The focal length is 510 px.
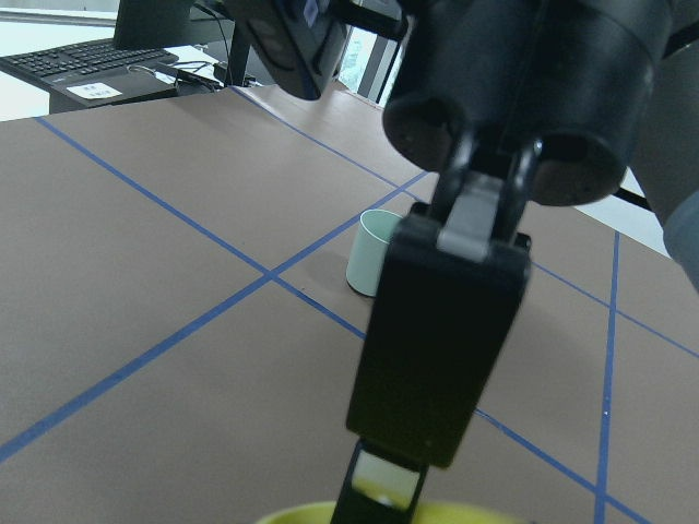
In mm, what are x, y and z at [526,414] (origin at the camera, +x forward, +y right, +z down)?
(540, 189, 160)

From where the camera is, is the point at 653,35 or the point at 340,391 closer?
the point at 653,35

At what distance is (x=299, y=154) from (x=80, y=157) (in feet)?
1.15

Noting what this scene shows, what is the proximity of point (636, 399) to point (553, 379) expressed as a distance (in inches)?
4.89

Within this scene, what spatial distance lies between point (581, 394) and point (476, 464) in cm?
21.6

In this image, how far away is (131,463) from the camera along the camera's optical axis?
0.35 metres

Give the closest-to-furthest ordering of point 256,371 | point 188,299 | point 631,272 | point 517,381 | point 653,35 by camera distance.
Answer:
point 653,35, point 256,371, point 188,299, point 517,381, point 631,272

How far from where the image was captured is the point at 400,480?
146mm

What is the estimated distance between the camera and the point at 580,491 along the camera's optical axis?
48.0 centimetres

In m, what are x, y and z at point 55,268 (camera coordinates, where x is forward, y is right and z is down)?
(0.472, -0.275, 0.004)

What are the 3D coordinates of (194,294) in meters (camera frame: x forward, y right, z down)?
(0.509, -0.155, 0.030)

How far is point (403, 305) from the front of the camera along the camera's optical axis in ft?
0.35

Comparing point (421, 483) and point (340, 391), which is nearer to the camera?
point (421, 483)

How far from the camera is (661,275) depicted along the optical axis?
1.02 metres

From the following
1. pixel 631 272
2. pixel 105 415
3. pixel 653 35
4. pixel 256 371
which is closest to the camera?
pixel 653 35

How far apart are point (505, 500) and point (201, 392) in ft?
0.91

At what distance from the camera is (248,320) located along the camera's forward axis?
0.51 meters

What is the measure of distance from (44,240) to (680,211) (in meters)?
0.52

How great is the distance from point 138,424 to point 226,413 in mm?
67

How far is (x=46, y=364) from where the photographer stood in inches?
15.40

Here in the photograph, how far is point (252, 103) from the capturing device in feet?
3.22

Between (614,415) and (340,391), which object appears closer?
(340,391)

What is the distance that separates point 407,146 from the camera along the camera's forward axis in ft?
0.57
